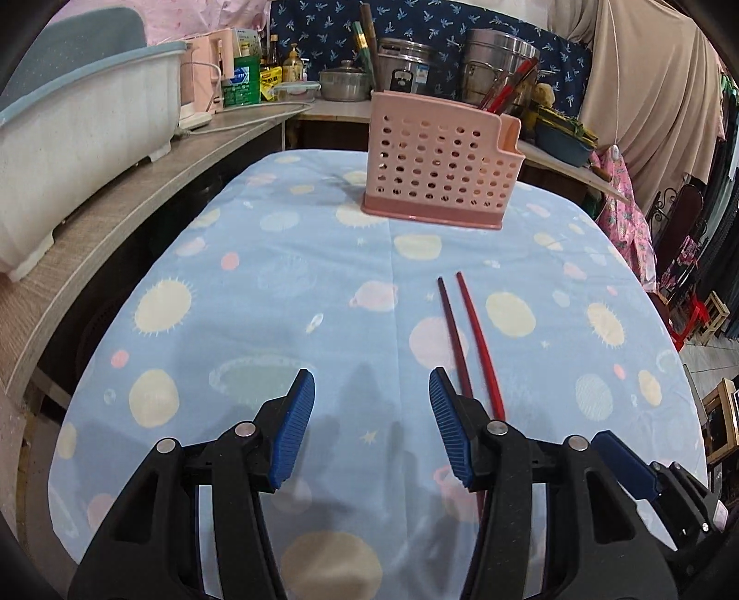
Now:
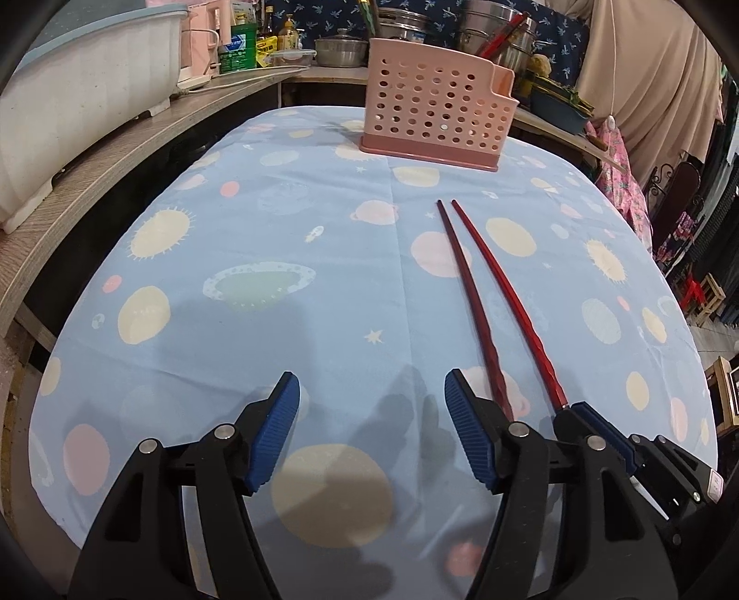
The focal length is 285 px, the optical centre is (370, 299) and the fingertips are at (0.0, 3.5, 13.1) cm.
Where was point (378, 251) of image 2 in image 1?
[376, 344]
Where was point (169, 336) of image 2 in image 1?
[178, 423]
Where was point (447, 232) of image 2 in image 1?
[446, 316]
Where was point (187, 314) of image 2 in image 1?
[195, 403]
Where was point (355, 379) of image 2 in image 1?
[350, 475]
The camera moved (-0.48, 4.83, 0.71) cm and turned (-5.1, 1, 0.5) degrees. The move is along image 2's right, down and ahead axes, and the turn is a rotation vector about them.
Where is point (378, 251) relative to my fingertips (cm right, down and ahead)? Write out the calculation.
Match in image 1: (376, 344)
Lens distortion: small
Without the rotation = (376, 344) rotated by (5.1, -1, -0.5) degrees = (371, 318)
Parallax in y = 318 - 251 = 67 px
Pixels from centre = 318 - 299 = 19 px
Depth = (focal length × move down - pixels from centre × move ahead) / parallax = (285 × 4.83 - 19 × 0.71) / 67 = (1376.55 - 13.49) / 67 = 1363.06 / 67 = 20.3 cm
Right of the camera = (x - centre x) × depth / focal length = (378 - 370) × 20.3 / 285 = 0.6 cm
Down from the camera = (y - centre y) × depth / focal length = (251 - 299) × 20.3 / 285 = -3.4 cm
From the fingertips = (right, down, depth) - fingertips = (0.6, -3.4, 20.3) - (0.0, 3.5, 13.1) = (0.6, -6.9, 7.2) cm
If I closed now, would that point be between the fingertips? no
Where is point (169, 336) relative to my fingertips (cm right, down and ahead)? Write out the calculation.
Match in image 1: (178, 423)
Lens distortion: too large to triangulate
Depth ≈ 14.1 cm
Right of the camera ≈ -12.3 cm
Down from the camera ≈ 2.3 cm
From the fingertips = (right, down, depth) - fingertips = (-12.3, 2.3, 14.1) - (0.0, 3.5, 13.1) = (-12.3, -1.2, 1.0) cm
If I closed now, would that point be between the fingertips? no
